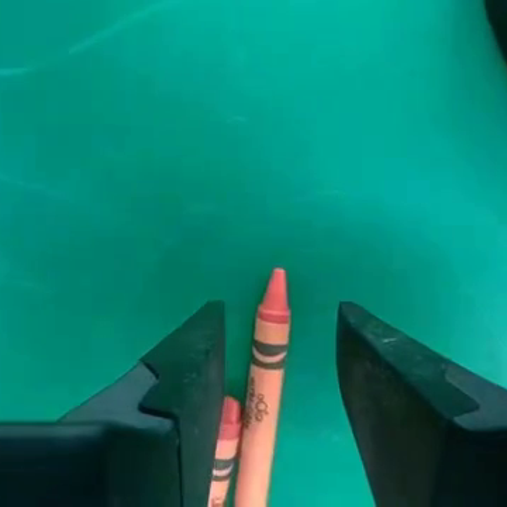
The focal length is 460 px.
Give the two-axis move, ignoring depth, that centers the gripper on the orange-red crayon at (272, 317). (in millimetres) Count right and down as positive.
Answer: (-4, -1)
